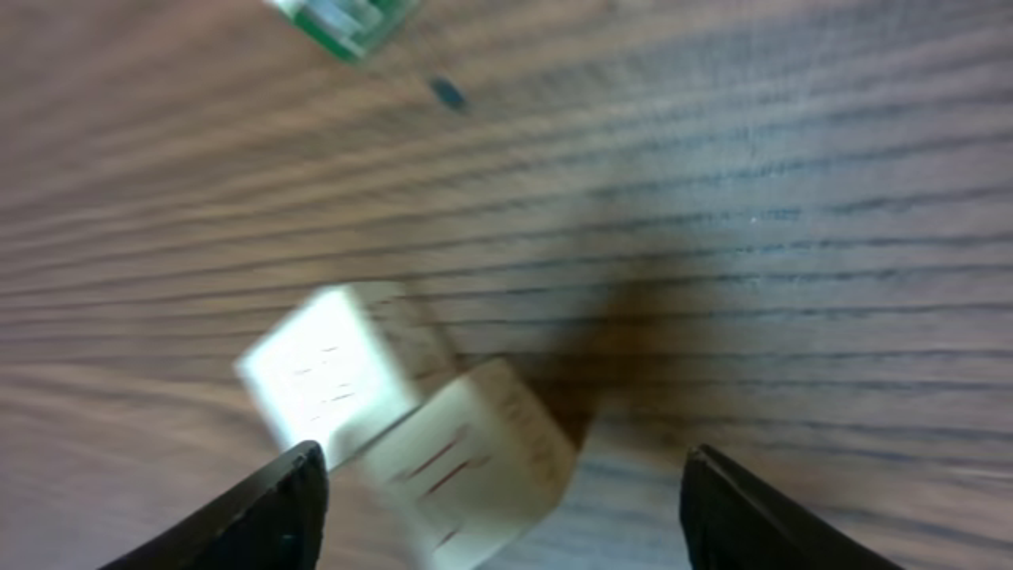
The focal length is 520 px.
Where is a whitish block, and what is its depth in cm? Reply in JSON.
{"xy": [345, 366], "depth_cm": 10.8}
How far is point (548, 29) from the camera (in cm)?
12.7
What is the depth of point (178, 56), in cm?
16.0
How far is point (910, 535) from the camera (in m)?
0.105
